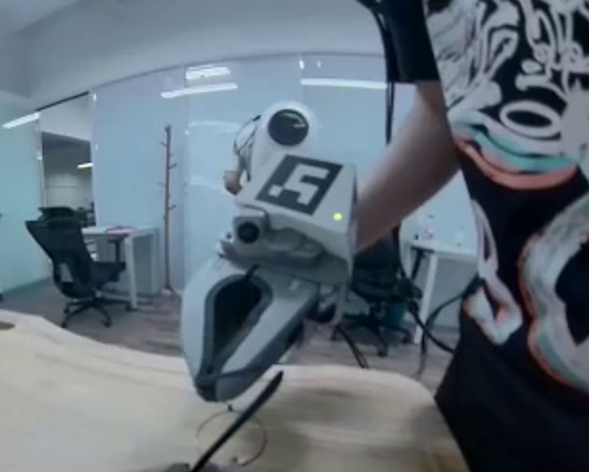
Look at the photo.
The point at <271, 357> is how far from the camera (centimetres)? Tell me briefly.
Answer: The point at <271, 357> sits 17.0 centimetres from the camera.
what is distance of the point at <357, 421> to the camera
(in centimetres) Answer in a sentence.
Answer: From the lens, the point at <357, 421> is about 26.2 centimetres away.
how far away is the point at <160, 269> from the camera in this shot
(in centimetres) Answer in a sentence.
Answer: From the lens, the point at <160, 269> is about 306.5 centimetres away.
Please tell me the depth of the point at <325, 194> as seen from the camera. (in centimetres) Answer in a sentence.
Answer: The z-distance from the camera to the point at <325, 194> is 21.9 centimetres.
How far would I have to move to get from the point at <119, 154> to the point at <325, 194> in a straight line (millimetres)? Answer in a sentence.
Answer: The point at <119, 154> and the point at <325, 194> sit about 3677 millimetres from each other.
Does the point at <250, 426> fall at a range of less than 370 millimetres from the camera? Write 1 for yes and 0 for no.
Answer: 1
